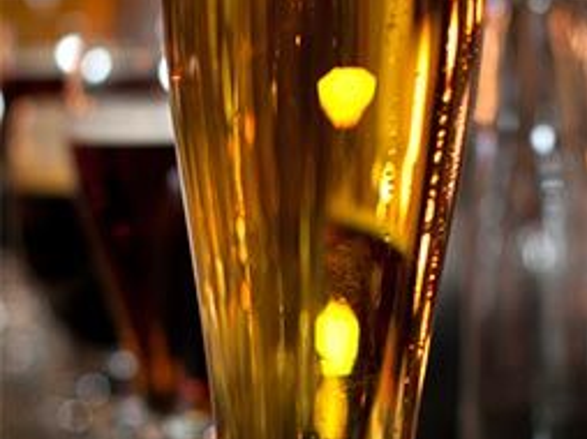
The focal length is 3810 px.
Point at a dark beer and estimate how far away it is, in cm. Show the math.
Location: (142, 236)
Endpoints: (112, 95), (179, 403)
Apparent span = √((179 − 112)² + (403 − 95)²) = 315 px
True span ≈ 10.3 cm
Depth = focal length × true span ÷ apparent span = 3810 × 10.3 ÷ 315 = 124.6 cm
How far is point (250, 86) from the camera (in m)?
0.853
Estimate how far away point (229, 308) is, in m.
0.875
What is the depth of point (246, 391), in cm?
87.7
